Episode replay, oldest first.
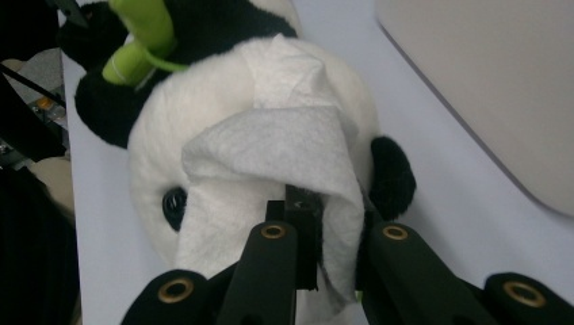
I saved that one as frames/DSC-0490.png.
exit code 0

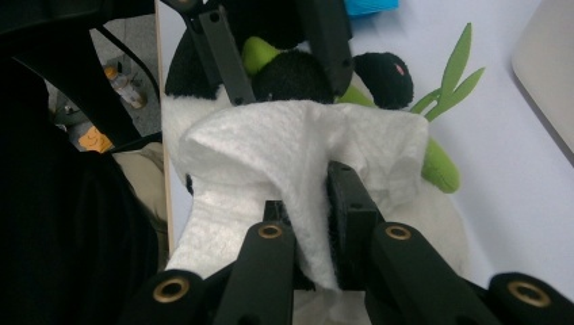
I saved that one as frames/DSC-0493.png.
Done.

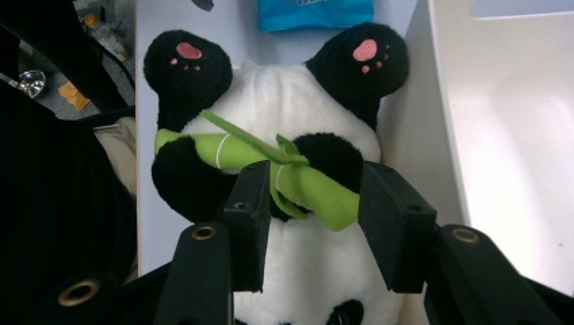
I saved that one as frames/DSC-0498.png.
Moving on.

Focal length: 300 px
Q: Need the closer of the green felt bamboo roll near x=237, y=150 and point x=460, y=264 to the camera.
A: point x=460, y=264
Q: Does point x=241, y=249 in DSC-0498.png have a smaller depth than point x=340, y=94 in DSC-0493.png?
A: Yes
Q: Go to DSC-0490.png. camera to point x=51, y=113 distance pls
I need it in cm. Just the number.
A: 106.7
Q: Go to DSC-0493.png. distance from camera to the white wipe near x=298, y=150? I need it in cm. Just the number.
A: 8.1
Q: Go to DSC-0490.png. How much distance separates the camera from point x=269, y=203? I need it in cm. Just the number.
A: 8.9
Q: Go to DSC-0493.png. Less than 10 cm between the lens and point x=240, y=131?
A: Yes
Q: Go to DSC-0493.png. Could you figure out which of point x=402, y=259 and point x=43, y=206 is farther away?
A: point x=43, y=206
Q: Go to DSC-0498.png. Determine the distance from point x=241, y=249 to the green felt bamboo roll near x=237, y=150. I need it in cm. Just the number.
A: 8.7
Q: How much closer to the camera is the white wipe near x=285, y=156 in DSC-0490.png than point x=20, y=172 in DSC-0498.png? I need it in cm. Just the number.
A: 21.9
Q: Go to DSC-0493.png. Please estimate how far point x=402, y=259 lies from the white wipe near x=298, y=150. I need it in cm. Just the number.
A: 3.7
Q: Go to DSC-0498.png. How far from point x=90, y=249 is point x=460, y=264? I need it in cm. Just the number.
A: 38.2
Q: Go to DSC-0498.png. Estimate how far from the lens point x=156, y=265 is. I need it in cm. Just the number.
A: 25.4
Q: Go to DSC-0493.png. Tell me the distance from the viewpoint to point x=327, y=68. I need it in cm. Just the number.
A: 11.0
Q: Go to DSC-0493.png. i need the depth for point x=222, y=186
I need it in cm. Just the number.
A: 9.6
